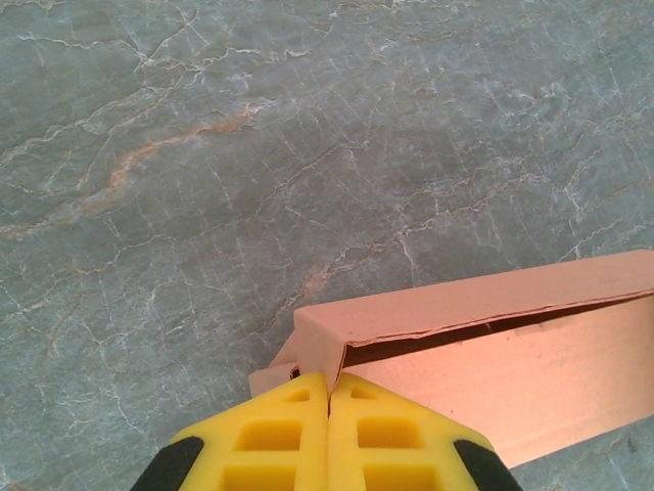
The depth of the surface at x=492, y=154 is 278 mm.
The distance separating the surface at x=301, y=168 and the surface at x=205, y=414 is roughly 138 mm.
The surface at x=381, y=268 has a depth from the camera of 234 mm.
